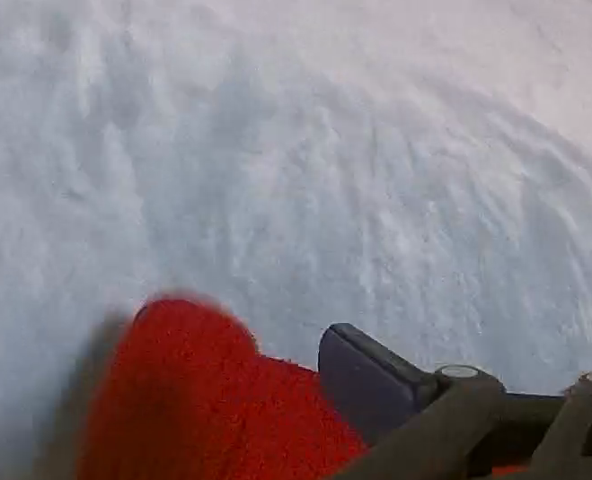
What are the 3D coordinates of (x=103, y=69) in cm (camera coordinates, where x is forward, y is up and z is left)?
(32.8, 8.9, 9.8)

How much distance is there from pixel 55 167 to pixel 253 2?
0.713 ft

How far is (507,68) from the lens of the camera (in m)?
0.60

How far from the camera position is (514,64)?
62.1cm

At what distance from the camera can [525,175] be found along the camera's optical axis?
0.52 m

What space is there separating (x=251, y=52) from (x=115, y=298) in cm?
20.1

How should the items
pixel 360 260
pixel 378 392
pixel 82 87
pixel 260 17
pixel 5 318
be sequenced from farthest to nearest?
pixel 260 17 → pixel 360 260 → pixel 82 87 → pixel 5 318 → pixel 378 392

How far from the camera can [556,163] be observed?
557 millimetres

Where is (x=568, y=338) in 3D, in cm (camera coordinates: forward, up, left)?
(44.1, -7.1, -19.5)

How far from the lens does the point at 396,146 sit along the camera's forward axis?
0.44 metres

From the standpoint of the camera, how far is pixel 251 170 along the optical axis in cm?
35.2

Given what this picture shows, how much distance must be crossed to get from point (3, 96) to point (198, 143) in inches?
4.04

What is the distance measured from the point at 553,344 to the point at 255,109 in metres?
0.25

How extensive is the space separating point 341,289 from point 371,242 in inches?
1.70

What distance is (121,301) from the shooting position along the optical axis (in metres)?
0.27

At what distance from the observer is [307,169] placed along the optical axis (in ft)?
1.24

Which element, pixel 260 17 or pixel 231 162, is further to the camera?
pixel 260 17

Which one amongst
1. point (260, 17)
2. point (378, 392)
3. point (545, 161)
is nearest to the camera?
point (378, 392)

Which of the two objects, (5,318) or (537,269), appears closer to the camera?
(5,318)

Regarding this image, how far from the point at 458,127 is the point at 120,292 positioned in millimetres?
316

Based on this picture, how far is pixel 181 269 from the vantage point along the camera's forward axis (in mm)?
297

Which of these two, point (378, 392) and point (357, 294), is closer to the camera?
point (378, 392)

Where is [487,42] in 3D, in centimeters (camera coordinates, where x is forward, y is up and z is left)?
(61.2, 18.2, -19.3)
